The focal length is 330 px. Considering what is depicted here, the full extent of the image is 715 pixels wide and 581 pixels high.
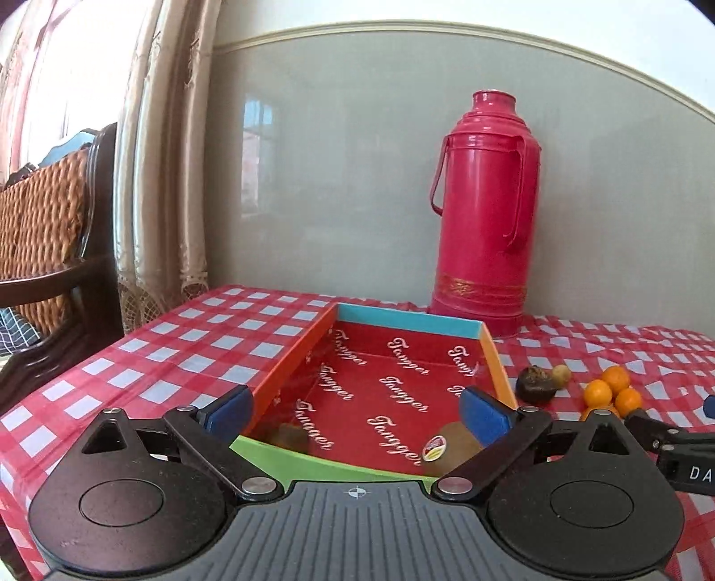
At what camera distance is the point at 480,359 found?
32.9cm

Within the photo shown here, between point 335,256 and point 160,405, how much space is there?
43.3 centimetres

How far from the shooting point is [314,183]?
0.589 m

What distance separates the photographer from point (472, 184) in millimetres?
403

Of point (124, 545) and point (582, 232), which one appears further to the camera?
point (582, 232)

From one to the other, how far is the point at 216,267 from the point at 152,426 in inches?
25.87

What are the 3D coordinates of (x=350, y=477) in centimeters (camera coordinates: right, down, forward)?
(-0.3, 8.0, 14.3)

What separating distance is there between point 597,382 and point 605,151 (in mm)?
475

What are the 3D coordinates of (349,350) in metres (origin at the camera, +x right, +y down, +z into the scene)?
(-0.008, 0.048, 0.383)

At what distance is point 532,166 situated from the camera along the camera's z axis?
338 millimetres

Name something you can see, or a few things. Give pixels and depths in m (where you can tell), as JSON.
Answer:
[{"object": "wicker-backed chair", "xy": [49, 233]}, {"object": "shallow box", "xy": [291, 371], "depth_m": 0.254}]

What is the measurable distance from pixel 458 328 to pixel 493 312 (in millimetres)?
118

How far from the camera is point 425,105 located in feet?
1.665

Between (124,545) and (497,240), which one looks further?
(497,240)

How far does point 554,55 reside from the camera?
1.360 feet

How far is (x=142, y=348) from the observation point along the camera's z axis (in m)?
0.349

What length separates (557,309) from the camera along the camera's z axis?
55.7 cm

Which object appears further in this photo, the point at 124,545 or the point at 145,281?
the point at 145,281
